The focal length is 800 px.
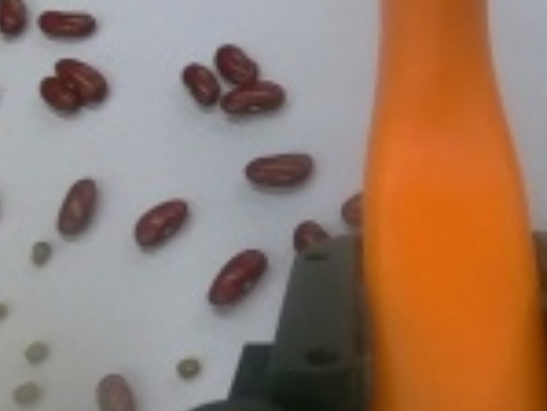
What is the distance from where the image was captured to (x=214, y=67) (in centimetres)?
22.3

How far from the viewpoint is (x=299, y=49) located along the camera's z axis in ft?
0.724

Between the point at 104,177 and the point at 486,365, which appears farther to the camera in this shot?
the point at 104,177

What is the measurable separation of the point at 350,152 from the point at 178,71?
5.6cm

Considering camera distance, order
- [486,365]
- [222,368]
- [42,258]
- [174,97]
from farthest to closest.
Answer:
1. [174,97]
2. [42,258]
3. [222,368]
4. [486,365]

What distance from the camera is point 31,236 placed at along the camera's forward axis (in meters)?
0.204

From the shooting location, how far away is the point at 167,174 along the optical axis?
20.6cm

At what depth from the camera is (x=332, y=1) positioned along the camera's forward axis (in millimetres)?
228

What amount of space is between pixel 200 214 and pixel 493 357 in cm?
12.5

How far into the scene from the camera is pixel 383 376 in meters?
0.082

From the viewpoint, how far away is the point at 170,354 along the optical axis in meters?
0.180

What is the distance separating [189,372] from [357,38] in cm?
10.1

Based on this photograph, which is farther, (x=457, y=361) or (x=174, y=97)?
(x=174, y=97)

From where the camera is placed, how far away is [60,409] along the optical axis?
17.8 cm

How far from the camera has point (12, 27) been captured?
0.242 meters

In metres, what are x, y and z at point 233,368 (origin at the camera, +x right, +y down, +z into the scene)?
(-0.008, 0.036, 0.175)

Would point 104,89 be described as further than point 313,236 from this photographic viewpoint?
Yes

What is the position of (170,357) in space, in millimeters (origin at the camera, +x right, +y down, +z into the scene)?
(-22, 34, 179)

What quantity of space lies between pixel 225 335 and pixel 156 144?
0.059 metres

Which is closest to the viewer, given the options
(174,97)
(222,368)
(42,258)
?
(222,368)

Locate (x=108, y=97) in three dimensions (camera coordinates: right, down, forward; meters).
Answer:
(-0.043, -0.029, 0.224)

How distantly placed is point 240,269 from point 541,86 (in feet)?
0.295
